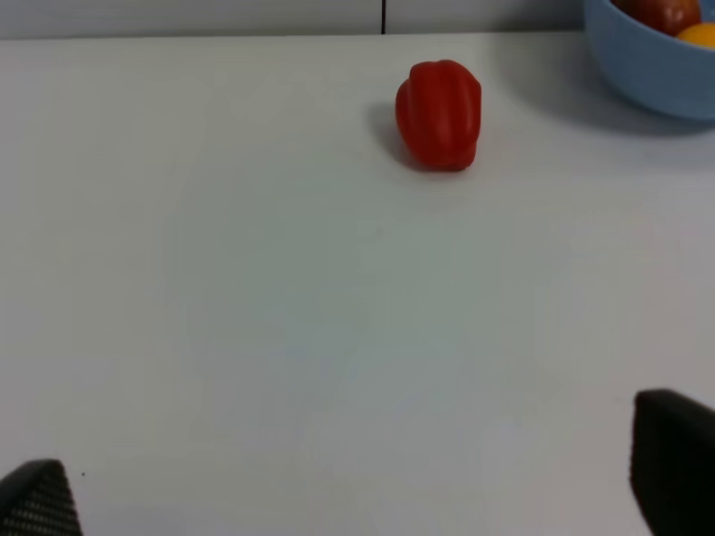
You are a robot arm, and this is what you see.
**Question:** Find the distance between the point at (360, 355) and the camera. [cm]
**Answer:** 43.8 centimetres

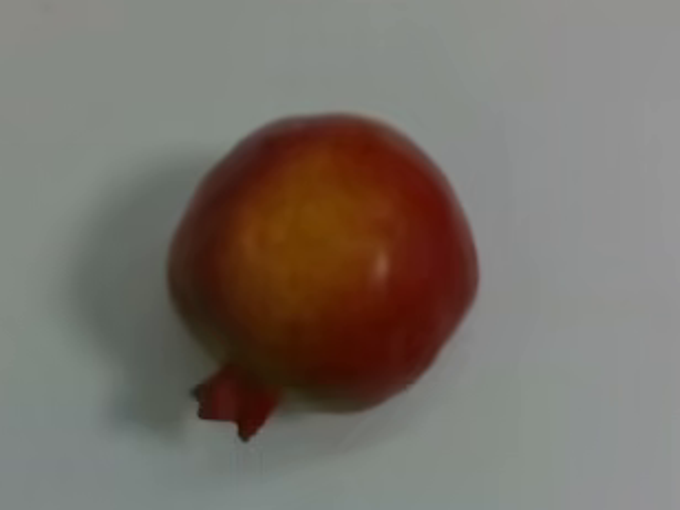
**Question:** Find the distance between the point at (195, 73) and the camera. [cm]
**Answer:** 40.4 centimetres

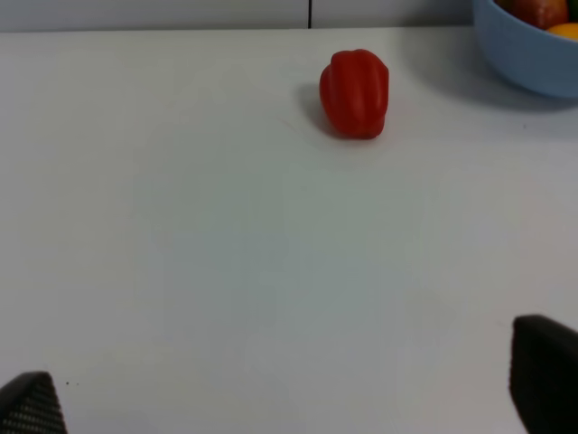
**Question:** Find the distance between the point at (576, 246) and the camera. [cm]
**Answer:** 46.3 centimetres

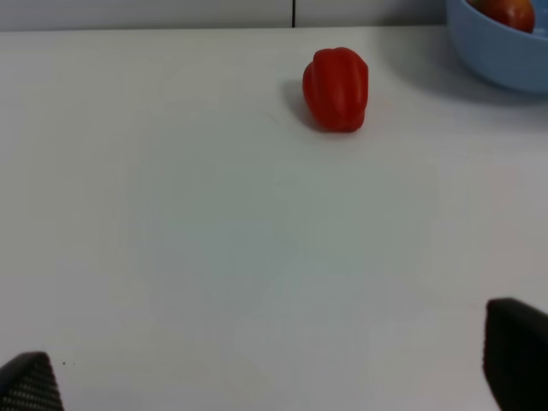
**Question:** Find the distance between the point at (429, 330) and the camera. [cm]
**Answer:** 40.4 centimetres

